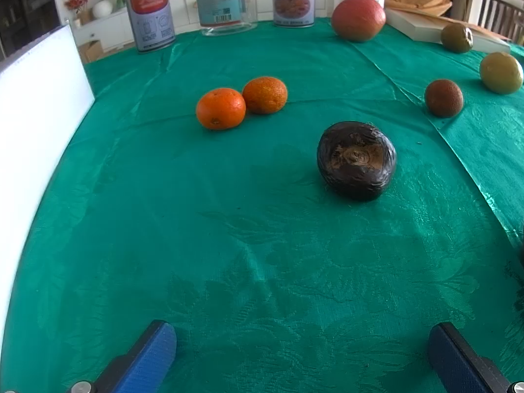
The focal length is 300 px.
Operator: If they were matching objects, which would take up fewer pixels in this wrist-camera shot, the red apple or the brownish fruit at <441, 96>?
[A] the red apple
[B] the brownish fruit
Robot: A
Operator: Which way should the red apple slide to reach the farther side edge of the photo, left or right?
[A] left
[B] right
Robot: A
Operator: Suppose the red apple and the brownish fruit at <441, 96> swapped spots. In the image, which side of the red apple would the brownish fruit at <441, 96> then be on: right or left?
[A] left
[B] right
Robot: A
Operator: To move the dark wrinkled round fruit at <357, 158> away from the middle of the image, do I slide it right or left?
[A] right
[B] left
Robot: A
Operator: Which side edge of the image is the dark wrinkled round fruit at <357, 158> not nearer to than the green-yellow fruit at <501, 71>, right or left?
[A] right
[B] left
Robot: A
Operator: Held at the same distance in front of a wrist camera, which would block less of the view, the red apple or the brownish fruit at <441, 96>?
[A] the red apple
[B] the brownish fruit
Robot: B
